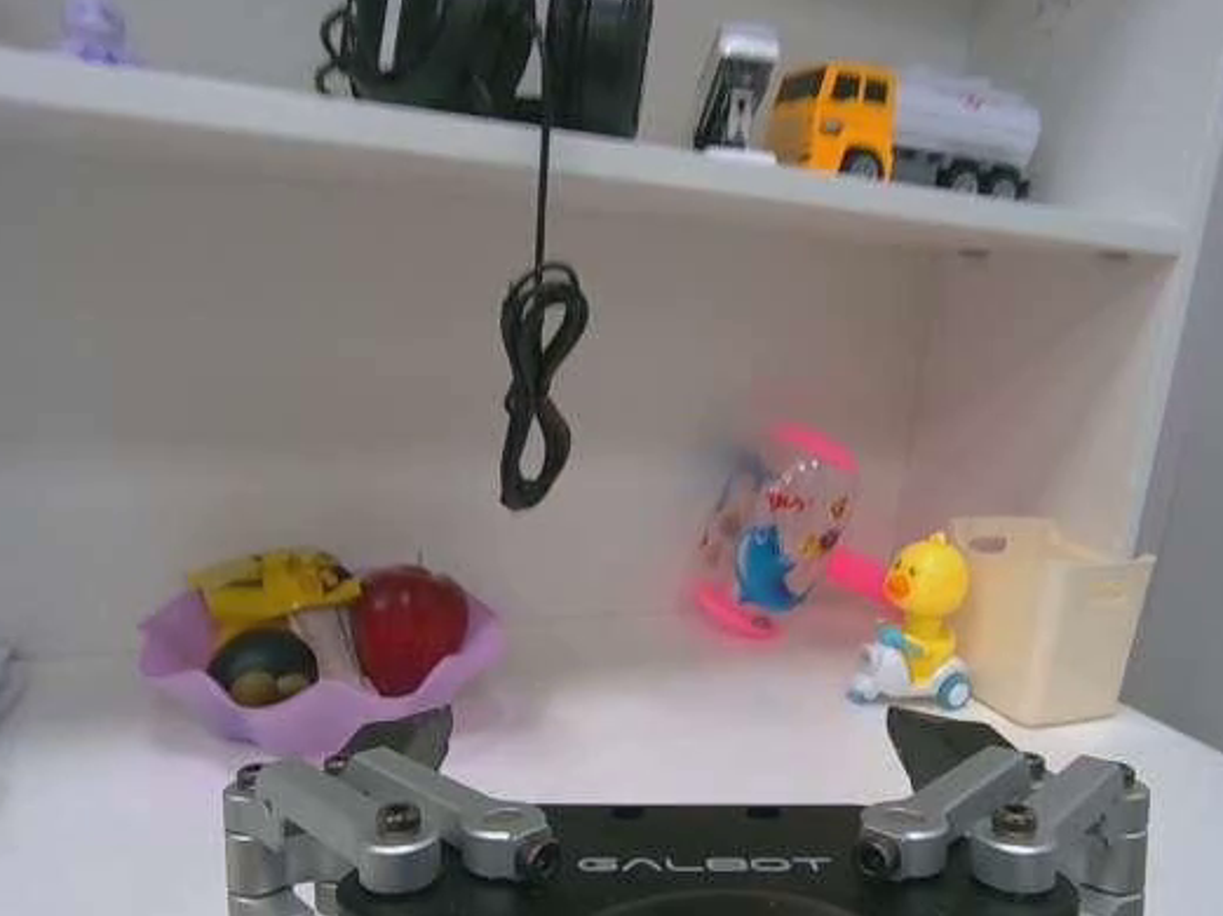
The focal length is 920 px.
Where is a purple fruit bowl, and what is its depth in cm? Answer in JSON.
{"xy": [327, 712], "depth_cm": 49.5}
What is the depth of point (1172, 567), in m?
1.02
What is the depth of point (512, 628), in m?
0.74
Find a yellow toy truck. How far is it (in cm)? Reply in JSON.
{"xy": [869, 120], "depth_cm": 61.3}
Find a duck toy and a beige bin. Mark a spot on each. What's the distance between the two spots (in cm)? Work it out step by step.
Duck toy: at (911, 661), depth ≈ 64.5 cm
Beige bin: at (1048, 623), depth ≈ 61.6 cm
Offset across the image ≈ 8.8 cm
Depth offset = 64.5 − 61.6 = 2.9 cm
Straight-line distance = √(offset across the image² + depth offset²) = √(8.8² + 2.9²) = 9.3 cm
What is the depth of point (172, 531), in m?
0.64
